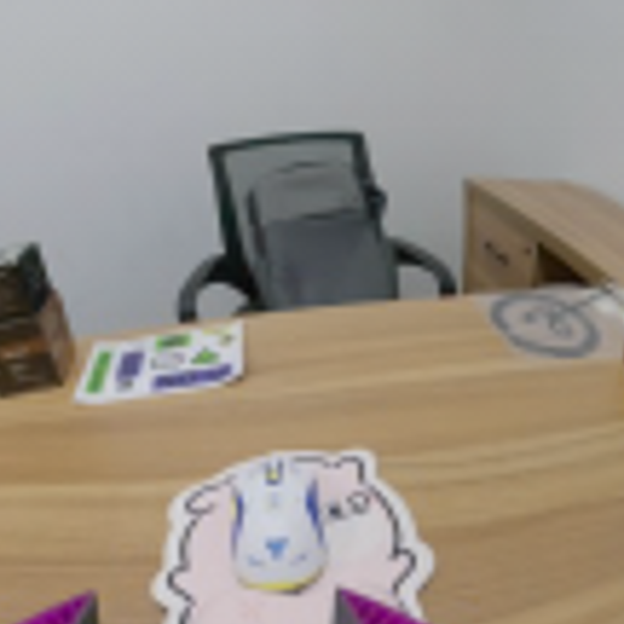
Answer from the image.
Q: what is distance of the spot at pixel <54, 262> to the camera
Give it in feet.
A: The estimated depth of the spot at pixel <54, 262> from the camera is 5.5 ft.
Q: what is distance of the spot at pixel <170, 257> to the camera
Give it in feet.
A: The estimated depth of the spot at pixel <170, 257> from the camera is 5.7 ft.
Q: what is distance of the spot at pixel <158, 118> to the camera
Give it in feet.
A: The estimated depth of the spot at pixel <158, 118> from the camera is 5.0 ft.
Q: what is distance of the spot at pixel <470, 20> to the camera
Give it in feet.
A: The estimated depth of the spot at pixel <470, 20> from the camera is 4.9 ft.
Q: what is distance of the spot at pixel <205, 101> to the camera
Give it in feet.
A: The estimated depth of the spot at pixel <205, 101> from the camera is 5.0 ft.
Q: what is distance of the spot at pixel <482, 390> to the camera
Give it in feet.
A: The estimated depth of the spot at pixel <482, 390> from the camera is 1.7 ft.
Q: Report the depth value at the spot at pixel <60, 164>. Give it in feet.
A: The distance from the camera to the spot at pixel <60, 164> comes out to 5.0 ft.
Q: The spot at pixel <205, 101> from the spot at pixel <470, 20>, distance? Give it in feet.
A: Going straight from the spot at pixel <205, 101> to the spot at pixel <470, 20> covers 3.2 ft.
